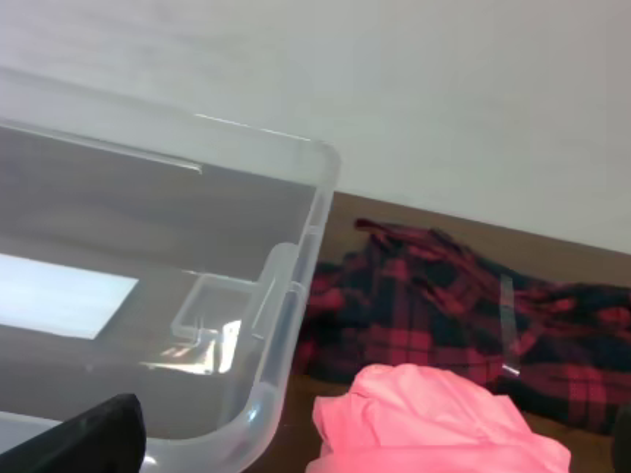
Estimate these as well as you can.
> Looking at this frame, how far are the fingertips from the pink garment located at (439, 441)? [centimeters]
18.2 cm
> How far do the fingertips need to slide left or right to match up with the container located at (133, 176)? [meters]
Left by 0.184 m
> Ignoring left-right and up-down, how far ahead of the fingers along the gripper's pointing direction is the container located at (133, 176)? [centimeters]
27.7 cm
